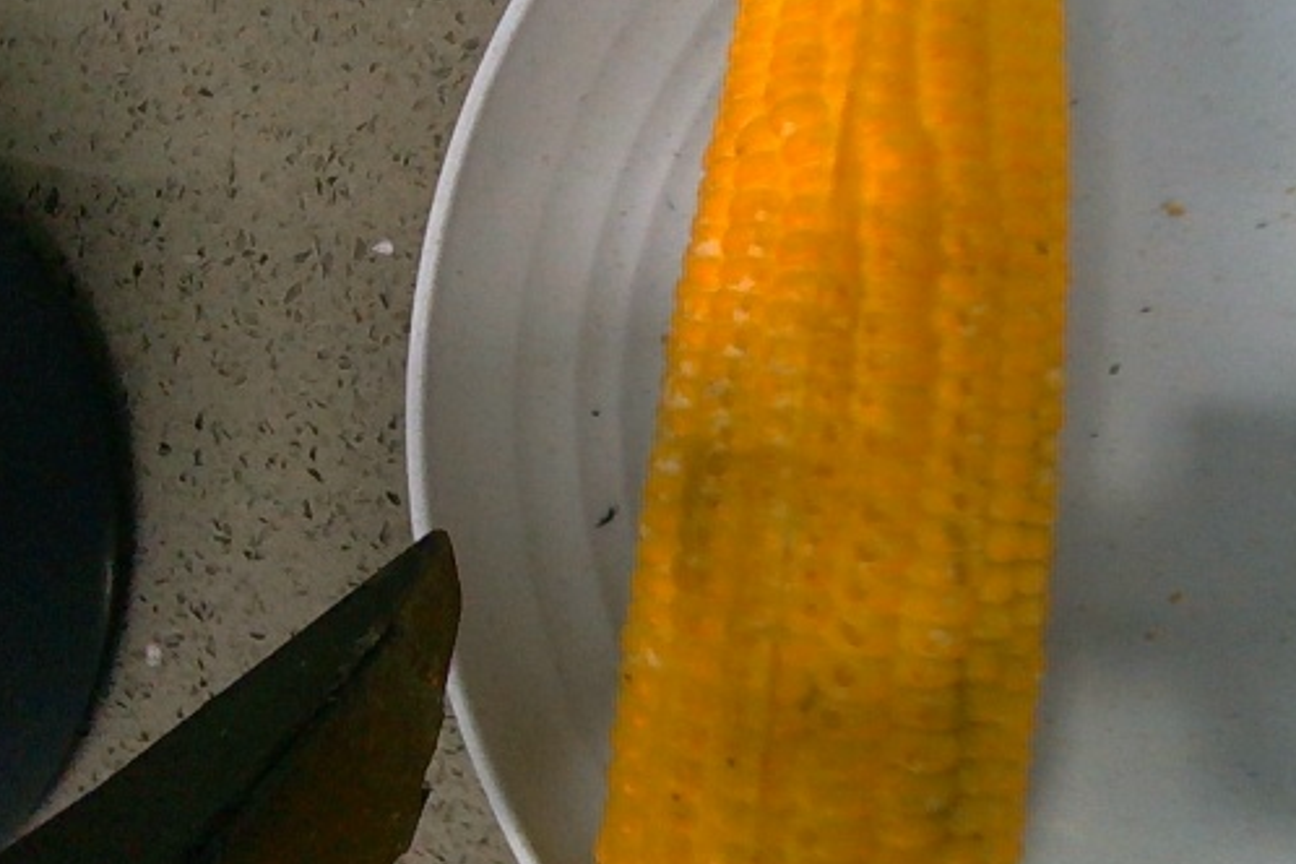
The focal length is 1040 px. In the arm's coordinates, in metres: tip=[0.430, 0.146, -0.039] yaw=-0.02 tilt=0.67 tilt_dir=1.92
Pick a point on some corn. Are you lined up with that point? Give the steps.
Corn: at (818, 779)
Spot straight below the gripper: (870, 550)
Gap right in the image ~ -0.006 m
Gap up in the image ~ -0.024 m
Image right, in the arm's axes = (cos(yaw), sin(yaw)) = (cos(-0.02), sin(-0.02)) = (1.000, -0.020)
Image up, in the arm's axes = (-sin(yaw), cos(yaw)) = (0.020, 1.000)
Move = gap right * image right + gap up * image up = -0.006 * (1.000, -0.020) + (-0.024) * (0.020, 1.000) = (-0.006, -0.024) m
New position = tip + move = (0.430, 0.146) + (-0.006, -0.024) = (0.424, 0.122) m
Length of the move = sqrt((-0.006)**2 + (-0.024)**2) = 0.025 m
Lined up (within 0.02 m)? 0.025 >= 0.02, so no
